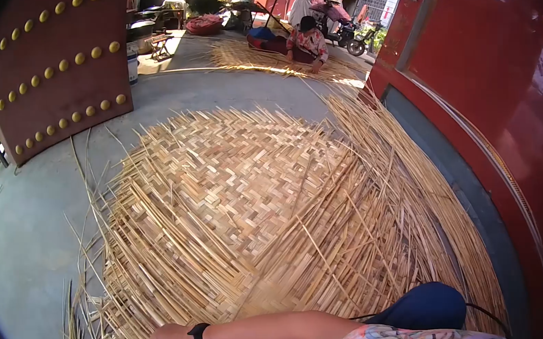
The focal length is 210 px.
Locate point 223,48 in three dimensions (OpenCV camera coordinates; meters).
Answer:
(-0.730, -1.790, 2.703)

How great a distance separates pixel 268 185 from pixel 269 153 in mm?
197

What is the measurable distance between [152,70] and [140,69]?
0.475 feet

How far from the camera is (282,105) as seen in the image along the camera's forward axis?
4.469ft

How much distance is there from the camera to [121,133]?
91.0 centimetres

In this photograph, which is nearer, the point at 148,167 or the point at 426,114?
the point at 148,167

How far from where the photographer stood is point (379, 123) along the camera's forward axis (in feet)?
5.136

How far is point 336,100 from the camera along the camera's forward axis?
5.576 feet

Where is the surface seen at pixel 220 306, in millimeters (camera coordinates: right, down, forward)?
(-154, 402, 513)

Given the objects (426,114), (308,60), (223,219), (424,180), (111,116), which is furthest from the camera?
(308,60)

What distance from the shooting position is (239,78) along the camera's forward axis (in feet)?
5.842

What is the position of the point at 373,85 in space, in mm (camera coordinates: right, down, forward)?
(946, -797, 1710)

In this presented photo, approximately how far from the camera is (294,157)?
3.380 feet

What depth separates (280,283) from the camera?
59.5 cm

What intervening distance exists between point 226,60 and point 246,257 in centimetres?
233.5

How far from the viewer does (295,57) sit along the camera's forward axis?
3.009 meters

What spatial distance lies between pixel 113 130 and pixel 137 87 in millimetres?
706

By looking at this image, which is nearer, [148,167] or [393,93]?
[148,167]

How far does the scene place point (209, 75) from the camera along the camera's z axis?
5.881ft

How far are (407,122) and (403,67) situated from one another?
1.652ft

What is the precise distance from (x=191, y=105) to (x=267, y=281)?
1063 millimetres

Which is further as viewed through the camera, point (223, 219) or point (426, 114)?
point (426, 114)

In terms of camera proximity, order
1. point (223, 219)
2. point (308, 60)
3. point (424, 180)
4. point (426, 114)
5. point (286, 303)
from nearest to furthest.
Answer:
point (286, 303) < point (223, 219) < point (424, 180) < point (426, 114) < point (308, 60)
